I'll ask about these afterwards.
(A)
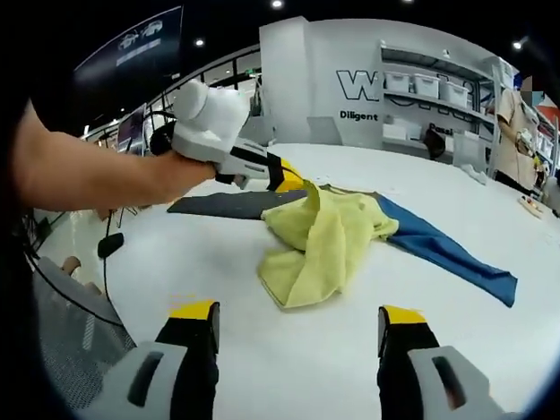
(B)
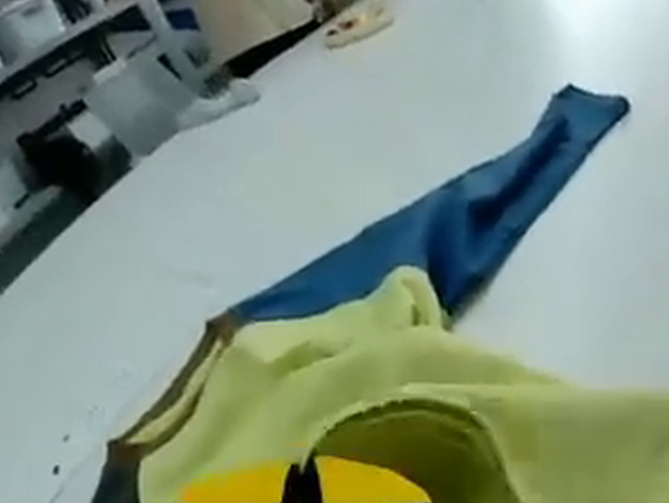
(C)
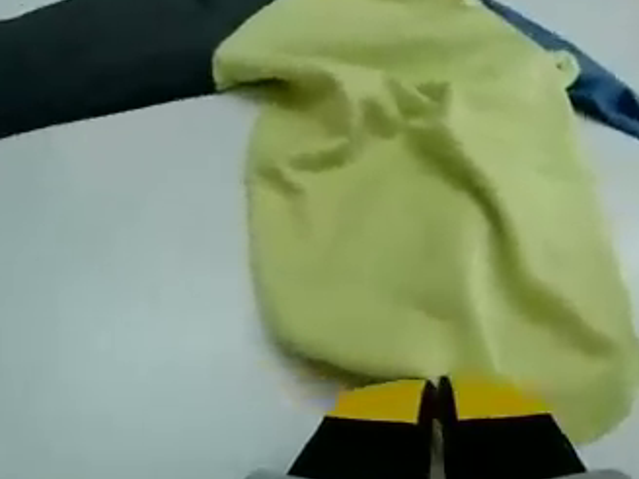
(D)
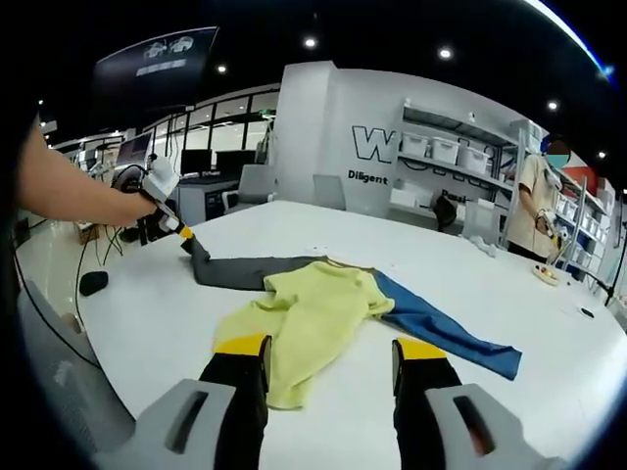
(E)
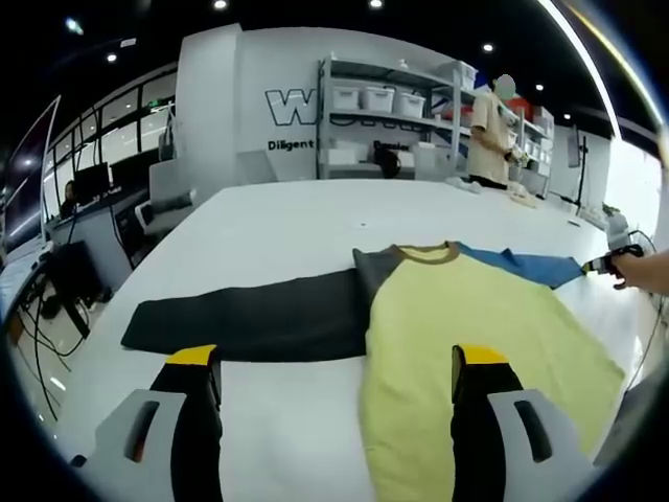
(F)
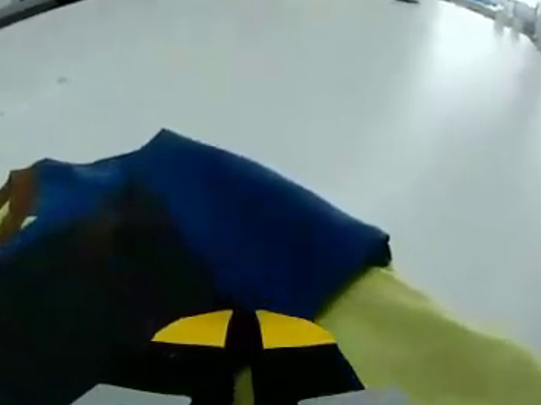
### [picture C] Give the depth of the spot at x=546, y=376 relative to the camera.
Approx. 0.15 metres.

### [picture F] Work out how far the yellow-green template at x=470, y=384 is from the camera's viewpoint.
Approx. 0.10 metres.

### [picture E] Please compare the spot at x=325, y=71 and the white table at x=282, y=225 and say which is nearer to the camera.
The white table at x=282, y=225.

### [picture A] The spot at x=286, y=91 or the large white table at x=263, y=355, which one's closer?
The large white table at x=263, y=355.

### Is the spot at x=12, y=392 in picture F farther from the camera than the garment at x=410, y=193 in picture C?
Nope.

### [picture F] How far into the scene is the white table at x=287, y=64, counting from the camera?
Approx. 0.32 metres.

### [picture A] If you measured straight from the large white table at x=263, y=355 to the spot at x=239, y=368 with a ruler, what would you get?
Approx. 0.03 metres.

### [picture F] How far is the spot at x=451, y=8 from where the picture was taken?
Approx. 0.99 metres.

